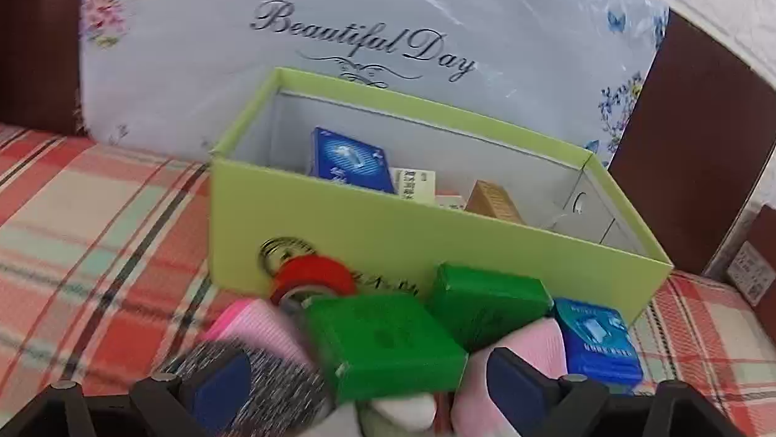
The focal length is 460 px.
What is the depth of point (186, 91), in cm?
34.3
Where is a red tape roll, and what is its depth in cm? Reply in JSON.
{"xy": [313, 276], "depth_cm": 23.3}
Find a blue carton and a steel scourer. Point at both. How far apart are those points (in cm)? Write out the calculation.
Blue carton: at (350, 161), depth ≈ 30.0 cm
Steel scourer: at (263, 393), depth ≈ 18.0 cm
Difference across the image ≈ 12.0 cm
Depth difference = 30.0 - 18.0 = 12.0 cm
Straight-line distance = sqrt(difference across the image^2 + depth difference^2) = sqrt(12.0^2 + 12.0^2) = 17.0 cm
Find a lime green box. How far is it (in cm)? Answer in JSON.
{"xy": [436, 232], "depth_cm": 22.9}
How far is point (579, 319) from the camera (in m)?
0.238
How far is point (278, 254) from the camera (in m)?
0.242
